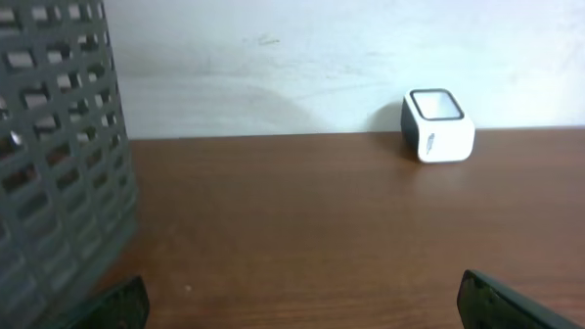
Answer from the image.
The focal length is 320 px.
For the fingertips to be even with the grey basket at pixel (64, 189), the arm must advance 152 mm.
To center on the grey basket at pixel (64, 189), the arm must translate left.
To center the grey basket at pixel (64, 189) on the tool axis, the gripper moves 194 mm left and 48 mm down.
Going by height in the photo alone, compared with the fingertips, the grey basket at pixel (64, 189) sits higher.
